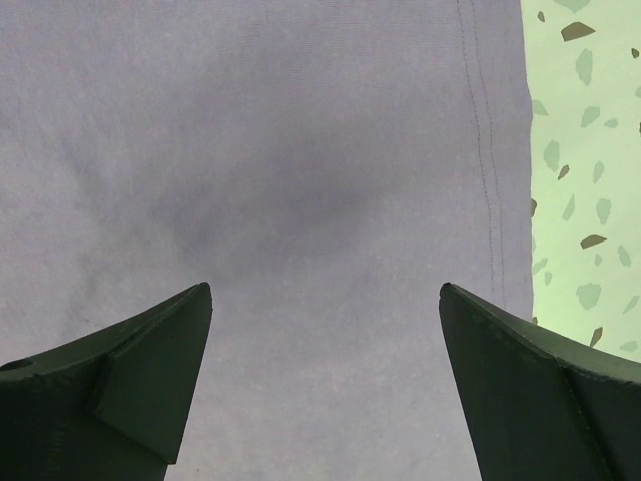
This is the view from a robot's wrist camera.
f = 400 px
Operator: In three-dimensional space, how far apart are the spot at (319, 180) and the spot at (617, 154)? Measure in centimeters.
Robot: 17.2
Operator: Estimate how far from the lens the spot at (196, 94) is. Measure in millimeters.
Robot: 163
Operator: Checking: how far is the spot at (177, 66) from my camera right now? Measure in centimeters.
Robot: 15.8
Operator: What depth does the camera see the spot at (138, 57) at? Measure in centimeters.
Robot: 15.4
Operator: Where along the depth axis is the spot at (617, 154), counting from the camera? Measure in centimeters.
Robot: 22.0
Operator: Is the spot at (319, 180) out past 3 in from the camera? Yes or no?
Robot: Yes.
